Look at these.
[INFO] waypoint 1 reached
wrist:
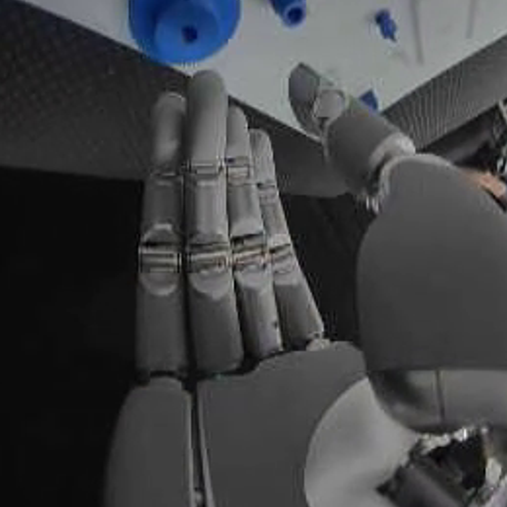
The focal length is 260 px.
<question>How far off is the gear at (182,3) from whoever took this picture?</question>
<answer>10.1 cm or so.</answer>
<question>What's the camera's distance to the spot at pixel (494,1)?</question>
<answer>12.3 cm.</answer>
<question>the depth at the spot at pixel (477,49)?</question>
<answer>Depth: 20.2 cm.</answer>
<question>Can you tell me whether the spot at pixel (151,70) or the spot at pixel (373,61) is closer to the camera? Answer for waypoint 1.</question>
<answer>the spot at pixel (151,70)</answer>
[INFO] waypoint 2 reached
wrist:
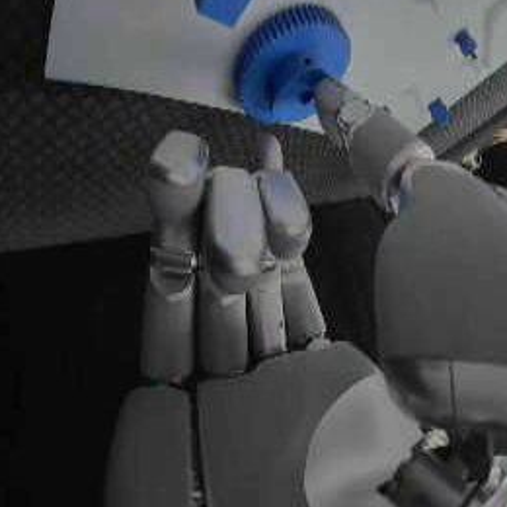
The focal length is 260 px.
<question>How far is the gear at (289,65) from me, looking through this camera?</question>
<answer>Approximately 9.9 cm.</answer>
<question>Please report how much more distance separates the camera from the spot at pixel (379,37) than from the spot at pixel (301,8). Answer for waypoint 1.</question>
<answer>by 5.4 cm</answer>
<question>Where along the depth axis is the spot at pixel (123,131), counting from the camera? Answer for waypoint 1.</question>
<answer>20.8 cm, roughly.</answer>
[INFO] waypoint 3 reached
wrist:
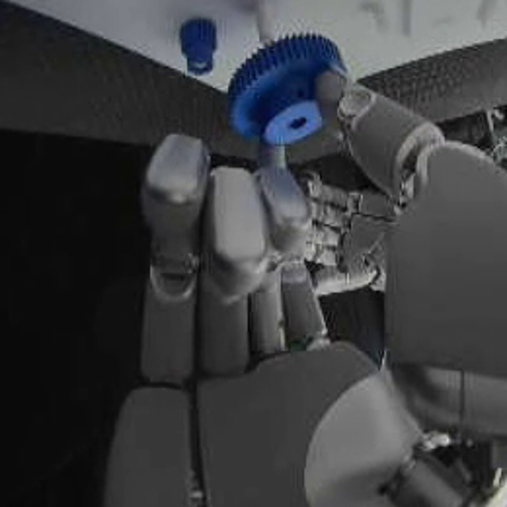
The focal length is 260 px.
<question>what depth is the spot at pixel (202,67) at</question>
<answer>13.6 cm.</answer>
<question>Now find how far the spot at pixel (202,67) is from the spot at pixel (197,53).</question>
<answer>It's about 0.9 cm.</answer>
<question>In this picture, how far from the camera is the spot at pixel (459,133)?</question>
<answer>Close to 95.1 cm.</answer>
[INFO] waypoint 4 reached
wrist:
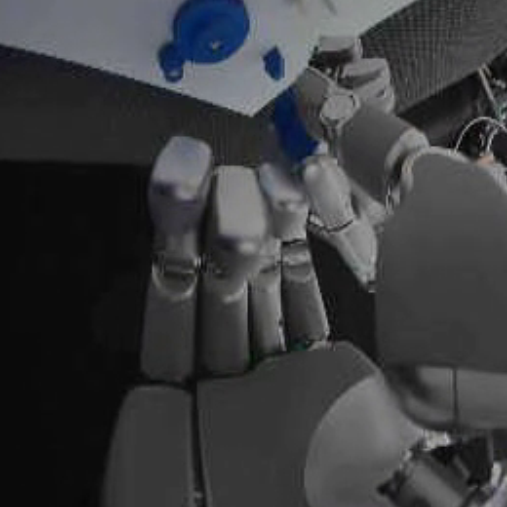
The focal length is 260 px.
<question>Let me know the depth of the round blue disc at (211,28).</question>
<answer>About 16.0 cm.</answer>
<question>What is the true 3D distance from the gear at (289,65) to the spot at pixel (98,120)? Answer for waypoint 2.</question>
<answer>That's roughly 9.4 cm.</answer>
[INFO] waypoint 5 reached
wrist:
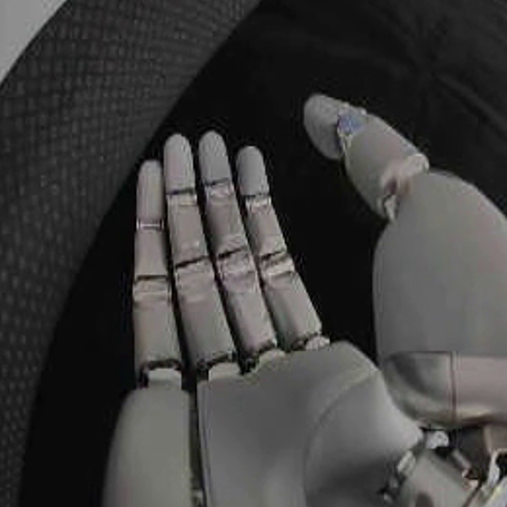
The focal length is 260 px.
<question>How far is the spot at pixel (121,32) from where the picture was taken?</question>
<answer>About 14.9 cm.</answer>
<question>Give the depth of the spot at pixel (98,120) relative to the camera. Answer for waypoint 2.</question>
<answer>11.4 cm.</answer>
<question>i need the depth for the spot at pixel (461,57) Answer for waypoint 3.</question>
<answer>Approximately 18.1 cm.</answer>
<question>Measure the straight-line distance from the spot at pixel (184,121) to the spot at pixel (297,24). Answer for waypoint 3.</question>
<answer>They're about 17.0 cm apart.</answer>
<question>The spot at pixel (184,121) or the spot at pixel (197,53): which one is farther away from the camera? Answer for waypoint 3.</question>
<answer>The spot at pixel (184,121).</answer>
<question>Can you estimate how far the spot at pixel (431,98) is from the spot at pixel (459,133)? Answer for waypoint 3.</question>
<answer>I get 101.1 cm.</answer>
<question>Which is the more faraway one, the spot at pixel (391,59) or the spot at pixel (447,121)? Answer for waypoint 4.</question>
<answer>I think the spot at pixel (447,121).</answer>
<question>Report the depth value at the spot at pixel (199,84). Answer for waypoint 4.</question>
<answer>Approximately 24.8 cm.</answer>
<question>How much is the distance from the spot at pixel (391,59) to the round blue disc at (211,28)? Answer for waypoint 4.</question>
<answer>Looks like 27.9 cm.</answer>
